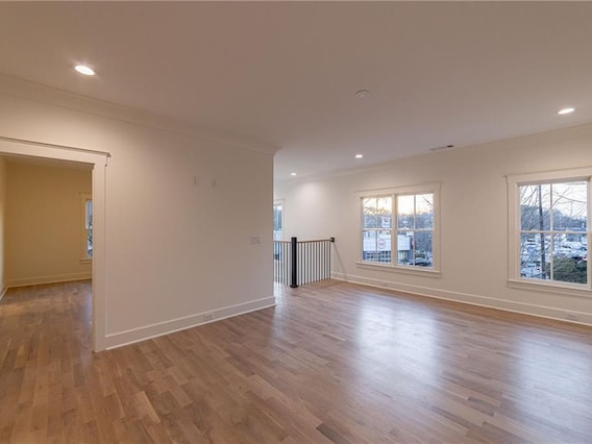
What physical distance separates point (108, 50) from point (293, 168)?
481 centimetres

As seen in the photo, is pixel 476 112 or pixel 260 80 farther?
pixel 476 112

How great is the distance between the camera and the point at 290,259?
258 inches

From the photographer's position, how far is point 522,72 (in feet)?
8.10

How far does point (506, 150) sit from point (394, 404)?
4453 mm

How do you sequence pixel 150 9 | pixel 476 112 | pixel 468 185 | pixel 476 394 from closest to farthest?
pixel 150 9 < pixel 476 394 < pixel 476 112 < pixel 468 185

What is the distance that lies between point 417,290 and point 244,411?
4.50 metres

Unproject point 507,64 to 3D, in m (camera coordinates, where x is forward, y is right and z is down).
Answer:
(2.34, 1.82, -1.36)

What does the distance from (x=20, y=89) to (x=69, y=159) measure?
28.2 inches

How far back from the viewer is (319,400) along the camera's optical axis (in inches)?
86.1

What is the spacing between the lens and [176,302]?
365 centimetres

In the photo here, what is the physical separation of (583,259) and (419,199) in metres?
2.56

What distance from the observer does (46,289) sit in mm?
5889

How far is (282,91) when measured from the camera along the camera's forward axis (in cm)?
282

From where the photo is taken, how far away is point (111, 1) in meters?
1.67

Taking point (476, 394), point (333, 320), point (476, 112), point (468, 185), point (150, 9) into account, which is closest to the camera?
point (150, 9)

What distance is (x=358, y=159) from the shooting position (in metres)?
5.86

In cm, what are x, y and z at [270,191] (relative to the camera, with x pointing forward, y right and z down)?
(480, -45, -54)

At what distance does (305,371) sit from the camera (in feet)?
8.63

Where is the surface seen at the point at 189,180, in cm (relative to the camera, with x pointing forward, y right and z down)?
(380, -149, -58)

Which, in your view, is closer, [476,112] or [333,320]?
[476,112]

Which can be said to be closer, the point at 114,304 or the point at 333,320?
the point at 114,304

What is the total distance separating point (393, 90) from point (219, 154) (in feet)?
8.42
